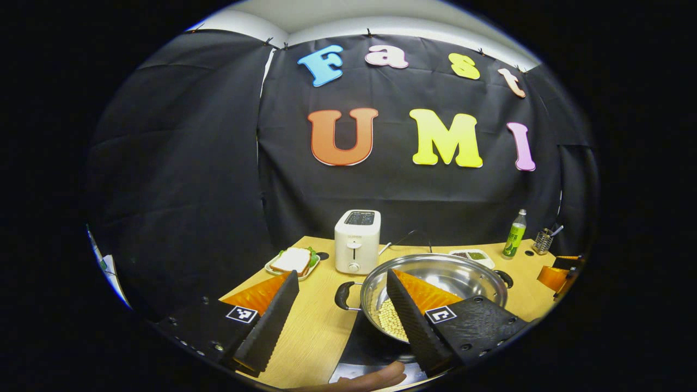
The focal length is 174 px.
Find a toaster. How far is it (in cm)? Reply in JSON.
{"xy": [357, 241], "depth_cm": 40.8}
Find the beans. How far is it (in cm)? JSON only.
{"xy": [389, 322], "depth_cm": 20.6}
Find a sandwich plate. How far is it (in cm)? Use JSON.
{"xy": [292, 261], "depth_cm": 41.8}
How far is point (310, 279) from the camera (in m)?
0.40
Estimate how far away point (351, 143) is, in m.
0.70
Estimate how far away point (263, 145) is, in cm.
73.8
